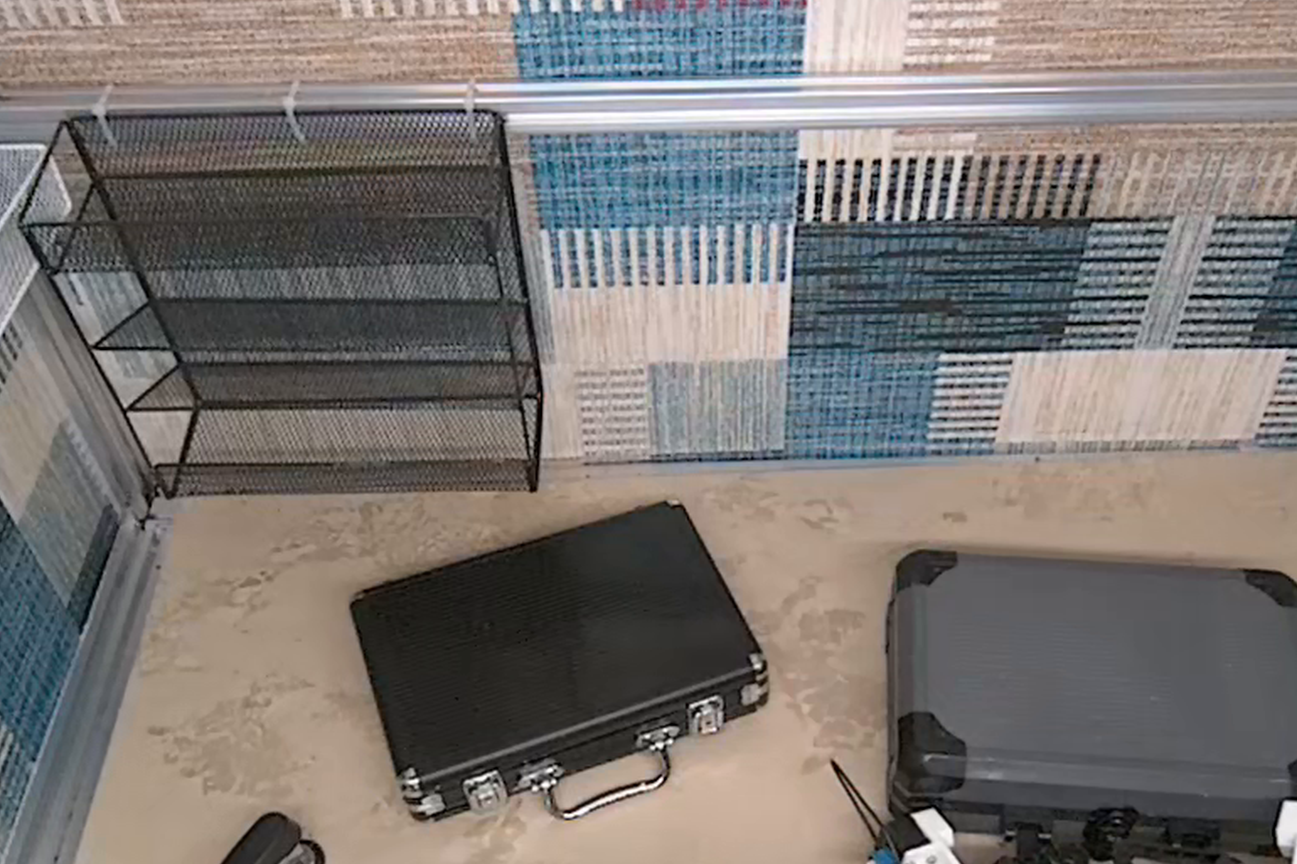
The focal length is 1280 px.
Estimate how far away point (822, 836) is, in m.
0.981
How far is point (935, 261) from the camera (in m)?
1.103
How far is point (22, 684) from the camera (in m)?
1.071
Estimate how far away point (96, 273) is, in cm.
108.4
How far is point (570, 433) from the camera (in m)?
1.233
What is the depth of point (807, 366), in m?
1.194
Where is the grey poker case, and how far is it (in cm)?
(1176, 701), 93.8 cm
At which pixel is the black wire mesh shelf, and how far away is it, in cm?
(270, 304), 111.3 cm
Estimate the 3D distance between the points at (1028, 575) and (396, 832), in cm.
53.1
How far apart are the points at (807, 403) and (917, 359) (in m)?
0.110
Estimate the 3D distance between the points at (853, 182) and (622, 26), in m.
0.227
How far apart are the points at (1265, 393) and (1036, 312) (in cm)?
25.6
